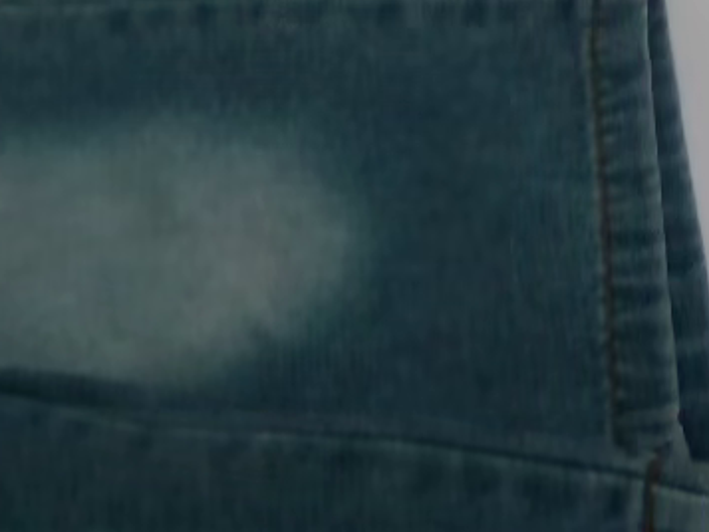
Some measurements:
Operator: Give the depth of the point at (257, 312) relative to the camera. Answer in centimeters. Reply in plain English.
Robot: Roughly 37.1 cm.
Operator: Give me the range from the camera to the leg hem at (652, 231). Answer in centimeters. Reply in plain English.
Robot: Estimated at 35.9 cm.
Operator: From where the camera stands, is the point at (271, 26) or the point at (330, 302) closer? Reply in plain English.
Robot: The point at (330, 302), by the look of it.
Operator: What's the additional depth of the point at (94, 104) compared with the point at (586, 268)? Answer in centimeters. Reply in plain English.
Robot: 7.5 cm behind.
